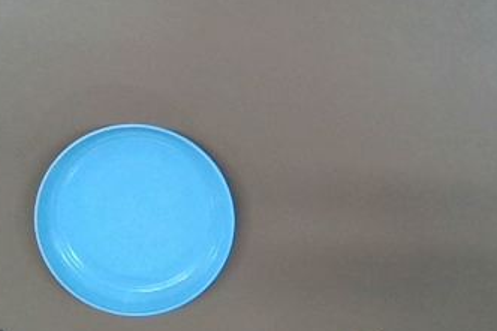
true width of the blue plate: 20.0 cm
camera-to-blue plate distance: 59.5 cm
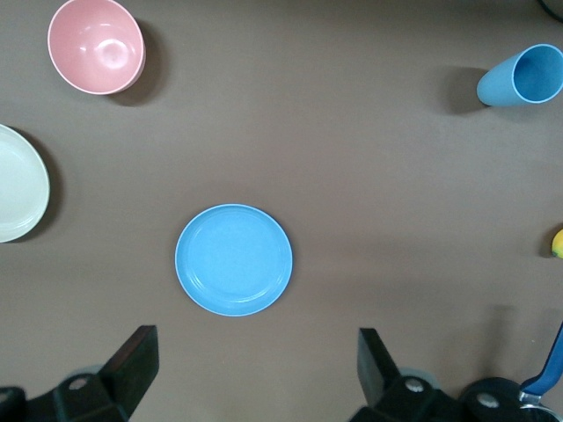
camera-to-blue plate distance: 59.6 cm
